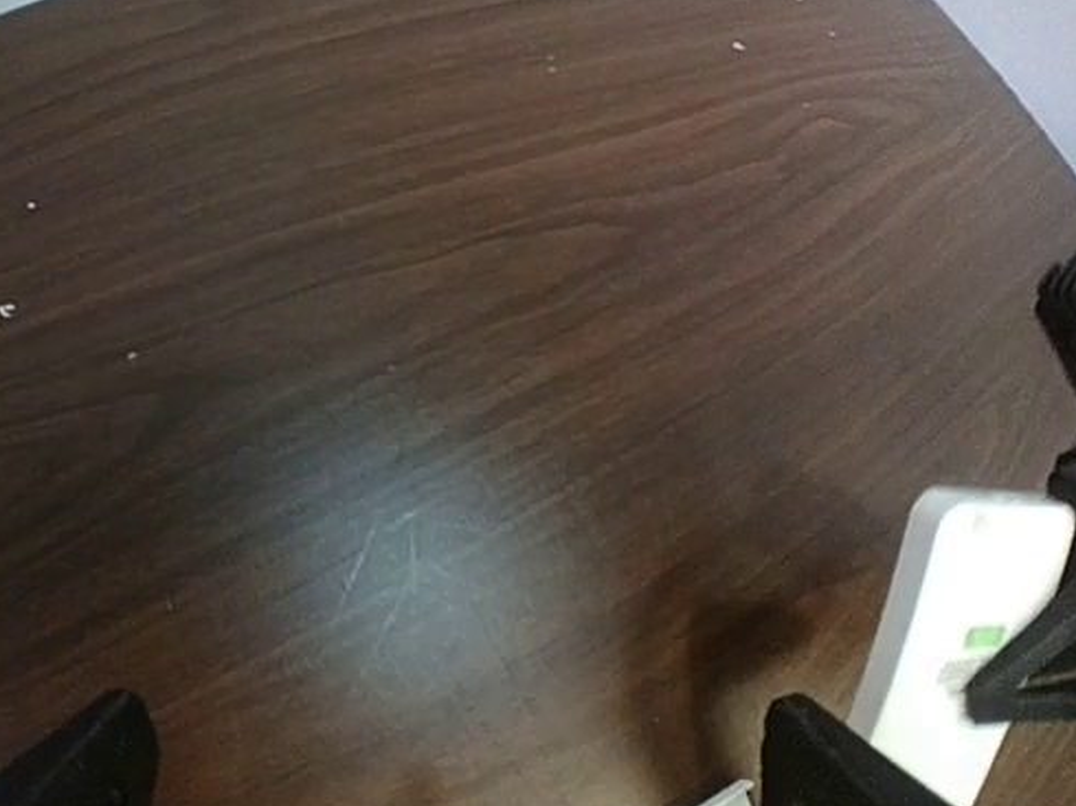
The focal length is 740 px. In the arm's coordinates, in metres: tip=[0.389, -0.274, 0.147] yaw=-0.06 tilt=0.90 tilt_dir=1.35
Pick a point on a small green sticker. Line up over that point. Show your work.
Small green sticker: at (980, 637)
Where the gripper would land: (367, 718)
Gap right in the picture ≈ 0.152 m
Gap up in the picture ≈ 0.010 m
Picture right, in the arm's axes = (cos(yaw), sin(yaw)) = (cos(-0.06), sin(-0.06)) = (0.998, -0.060)
Picture up, in the arm's axes = (-sin(yaw), cos(yaw)) = (0.060, 0.998)
Move = gap right × picture right + gap up × picture up = 0.152 × (0.998, -0.060) + 0.010 × (0.060, 0.998) = (0.152, 0.001) m
Target = tip + move = (0.389, -0.274) + (0.152, 0.001) = (0.541, -0.273) m
Length of the move = √(0.152² + 0.001²) = 0.152 m
Lined up to begin with (within 0.02 m)? 0.152 ≥ 0.02, so no
